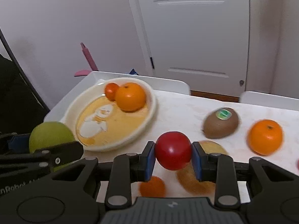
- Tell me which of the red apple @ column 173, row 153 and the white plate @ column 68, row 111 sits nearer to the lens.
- the red apple
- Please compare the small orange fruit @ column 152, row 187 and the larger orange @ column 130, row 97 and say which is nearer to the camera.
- the small orange fruit
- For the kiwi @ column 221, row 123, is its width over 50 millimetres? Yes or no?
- yes
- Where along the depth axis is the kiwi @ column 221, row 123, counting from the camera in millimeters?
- 284 millimetres
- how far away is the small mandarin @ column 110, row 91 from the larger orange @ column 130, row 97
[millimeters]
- 70 millimetres
